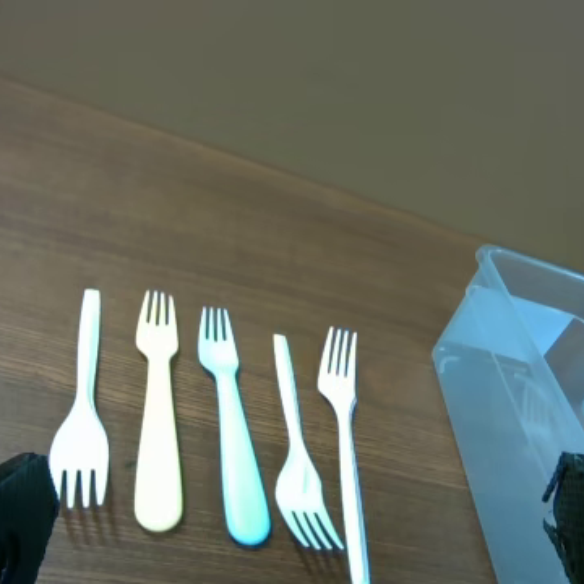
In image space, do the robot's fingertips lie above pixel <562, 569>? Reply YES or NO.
YES.

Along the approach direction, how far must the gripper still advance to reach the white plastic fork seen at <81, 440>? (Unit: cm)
About 12.9 centimeters.

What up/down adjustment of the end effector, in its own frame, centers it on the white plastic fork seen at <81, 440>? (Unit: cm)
Down 10.6 centimeters.

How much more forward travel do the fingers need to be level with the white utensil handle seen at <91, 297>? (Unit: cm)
About 23.4 centimeters.

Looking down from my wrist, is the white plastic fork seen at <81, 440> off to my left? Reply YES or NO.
YES.

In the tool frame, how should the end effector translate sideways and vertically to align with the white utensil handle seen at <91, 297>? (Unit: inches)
Left 5.5 inches, down 3.2 inches.

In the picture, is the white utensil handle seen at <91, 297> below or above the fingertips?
Above.

